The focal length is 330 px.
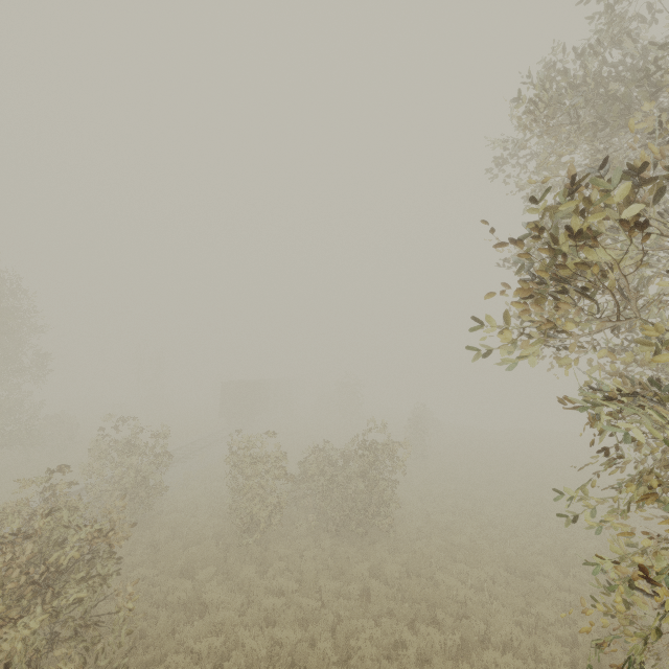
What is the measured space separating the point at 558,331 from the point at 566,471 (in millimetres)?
27613

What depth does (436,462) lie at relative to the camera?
25.6 metres

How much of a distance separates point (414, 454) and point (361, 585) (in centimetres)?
1698

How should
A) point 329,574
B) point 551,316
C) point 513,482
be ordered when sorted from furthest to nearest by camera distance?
1. point 513,482
2. point 329,574
3. point 551,316

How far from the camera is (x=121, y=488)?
13.2 meters

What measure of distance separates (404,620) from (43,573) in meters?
8.61

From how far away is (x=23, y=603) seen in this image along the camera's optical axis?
5879 mm

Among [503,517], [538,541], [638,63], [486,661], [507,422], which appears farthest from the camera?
[507,422]

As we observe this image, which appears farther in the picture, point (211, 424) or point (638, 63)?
point (211, 424)

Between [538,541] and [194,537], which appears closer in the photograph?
[194,537]

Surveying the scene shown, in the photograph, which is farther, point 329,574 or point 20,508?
point 329,574

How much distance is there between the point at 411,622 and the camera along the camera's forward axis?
935 cm

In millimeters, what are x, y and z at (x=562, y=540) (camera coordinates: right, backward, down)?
(9394, -13758, 8491)

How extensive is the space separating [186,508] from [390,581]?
9581 mm

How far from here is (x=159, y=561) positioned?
11180 mm

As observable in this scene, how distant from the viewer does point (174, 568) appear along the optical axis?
1068 centimetres

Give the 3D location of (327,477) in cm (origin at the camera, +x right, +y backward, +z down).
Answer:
(-29, -1406, 600)

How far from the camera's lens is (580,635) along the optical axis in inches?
347

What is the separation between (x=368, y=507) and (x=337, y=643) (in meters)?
5.37

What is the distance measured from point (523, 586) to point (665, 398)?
1117cm

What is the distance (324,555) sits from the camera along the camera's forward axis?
11.9 meters

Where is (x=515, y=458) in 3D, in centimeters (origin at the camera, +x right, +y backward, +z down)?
(1462, -2697, 999)
